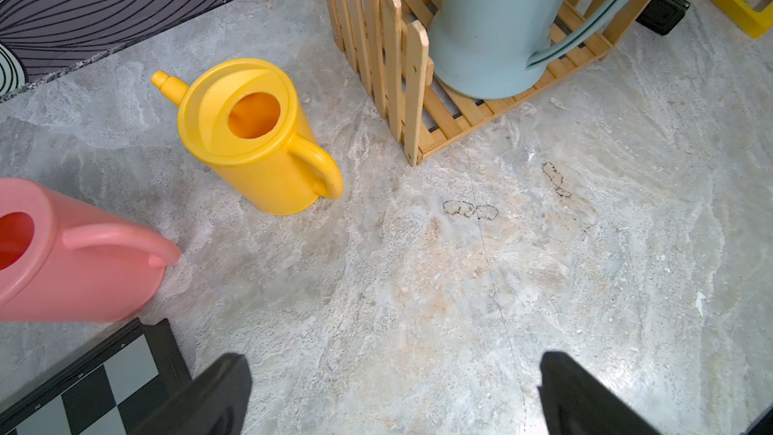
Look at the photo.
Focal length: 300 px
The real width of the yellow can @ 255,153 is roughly 8.1 cm.
